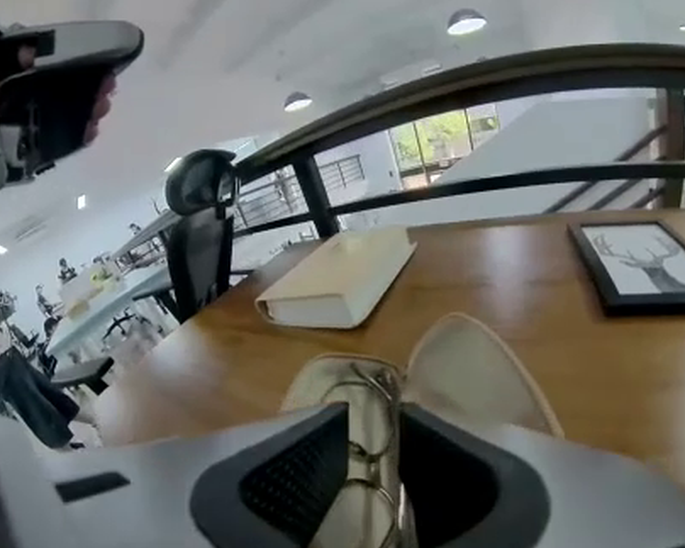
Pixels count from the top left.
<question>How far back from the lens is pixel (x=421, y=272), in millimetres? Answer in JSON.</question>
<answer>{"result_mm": 338}</answer>
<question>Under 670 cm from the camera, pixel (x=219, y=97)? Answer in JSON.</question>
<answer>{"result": true}</answer>
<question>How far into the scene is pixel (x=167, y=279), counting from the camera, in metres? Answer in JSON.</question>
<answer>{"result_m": 1.252}</answer>
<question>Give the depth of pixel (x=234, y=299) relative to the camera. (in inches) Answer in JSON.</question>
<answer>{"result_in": 19.7}</answer>
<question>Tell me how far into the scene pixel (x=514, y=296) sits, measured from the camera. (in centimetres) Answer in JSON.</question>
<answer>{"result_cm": 22.5}</answer>
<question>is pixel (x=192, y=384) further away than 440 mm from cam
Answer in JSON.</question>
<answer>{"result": false}</answer>
